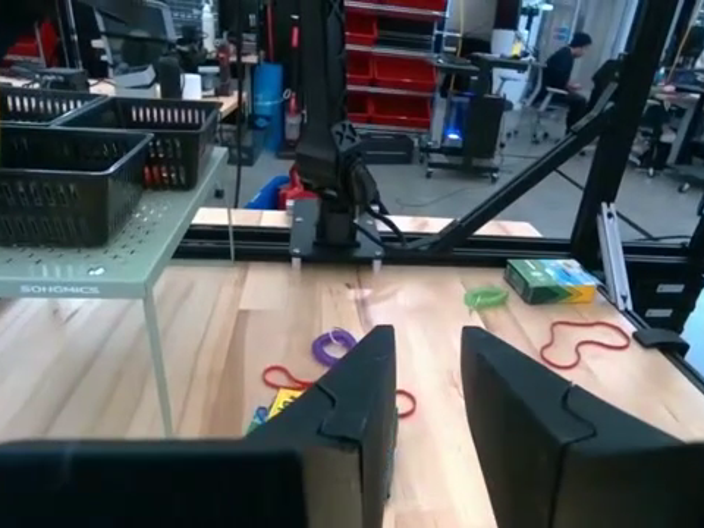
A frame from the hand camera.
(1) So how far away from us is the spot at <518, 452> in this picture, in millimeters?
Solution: The camera is 69 millimeters from the spot at <518, 452>.
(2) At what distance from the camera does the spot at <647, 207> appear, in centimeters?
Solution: Around 318.9 centimeters.
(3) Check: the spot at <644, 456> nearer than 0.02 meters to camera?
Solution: no
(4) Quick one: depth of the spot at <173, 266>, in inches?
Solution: The depth is 24.2 inches.
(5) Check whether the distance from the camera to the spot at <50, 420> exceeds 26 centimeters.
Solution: yes
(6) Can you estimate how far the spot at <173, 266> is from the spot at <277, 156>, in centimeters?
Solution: roughly 290.0 centimeters
